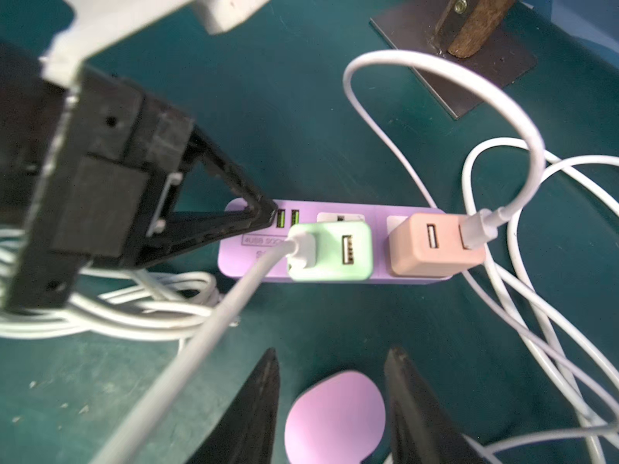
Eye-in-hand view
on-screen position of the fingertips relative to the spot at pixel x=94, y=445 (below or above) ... above
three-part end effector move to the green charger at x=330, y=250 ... 0 centimeters to the left; 2 centimeters up; 4 centimeters forward
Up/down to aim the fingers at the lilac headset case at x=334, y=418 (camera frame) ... down
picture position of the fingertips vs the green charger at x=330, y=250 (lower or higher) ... lower
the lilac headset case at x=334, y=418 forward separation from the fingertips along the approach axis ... 3 centimeters
